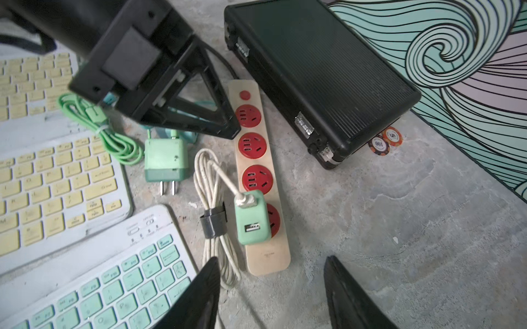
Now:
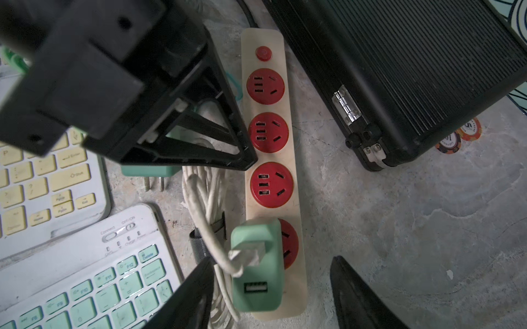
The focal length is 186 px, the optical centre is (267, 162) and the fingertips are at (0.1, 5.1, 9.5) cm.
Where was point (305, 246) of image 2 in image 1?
[286, 227]
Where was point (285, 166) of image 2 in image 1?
[265, 166]
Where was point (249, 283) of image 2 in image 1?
[248, 225]
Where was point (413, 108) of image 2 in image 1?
[344, 121]
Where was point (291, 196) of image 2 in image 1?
[272, 187]
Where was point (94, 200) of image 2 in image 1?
[120, 204]
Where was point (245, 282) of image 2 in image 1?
[245, 225]
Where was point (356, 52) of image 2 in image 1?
[305, 90]
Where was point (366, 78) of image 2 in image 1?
[312, 105]
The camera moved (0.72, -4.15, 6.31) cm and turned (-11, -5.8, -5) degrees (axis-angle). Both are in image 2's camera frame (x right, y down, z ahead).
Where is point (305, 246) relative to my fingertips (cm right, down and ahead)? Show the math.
Match in image 1: (286, 227)
Lens distortion: small
Without the rotation = (286, 227) rotated by (11, 5.8, 5) degrees = (300, 192)
Parallax in y = 192 - 246 = -54 px
Pixels from centre = 192 - 162 = 30 px
Depth = (focal length × move down - pixels from centre × move ahead) / parallax = (186 × (-4.15) - 30 × 6.31) / (-54) = (-771.9 - 189.3) / (-54) = -961.2 / (-54) = 17.8 cm
Right of the camera ≈ 3.6 cm
Down from the camera ≈ 7.6 cm
Offset = (right, down, depth) - fingertips = (3.6, 7.6, 17.8) - (0.1, 5.1, 9.5) = (3.5, 2.5, 8.3) cm
Would the fingertips close on that exact spot? no
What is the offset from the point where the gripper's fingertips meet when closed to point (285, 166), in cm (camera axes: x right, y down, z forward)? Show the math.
Match in image 1: (265, 166)
Lens distortion: small
Without the rotation = (265, 166) rotated by (11, 5.8, 5) degrees = (285, 131)
Parallax in y = 131 - 166 = -35 px
Pixels from centre = 131 - 162 = -31 px
Depth = (focal length × move down - pixels from centre × move ahead) / parallax = (186 × (-4.15) - (-31) × 6.31) / (-35) = (-771.9 - (-195.61)) / (-35) = -576.29 / (-35) = 16.5 cm
Right of the camera = (x - centre x) × depth / focal length = (285 - 267) × 16.5 / 186 = 1.6 cm
Down from the camera = (y - centre y) × depth / focal length = (166 - 162) × 16.5 / 186 = 0.4 cm
Offset = (right, down, depth) - fingertips = (1.6, 0.4, 16.5) - (0.1, 5.1, 9.5) = (1.5, -4.7, 7.0) cm
Would the fingertips close on that exact spot? no
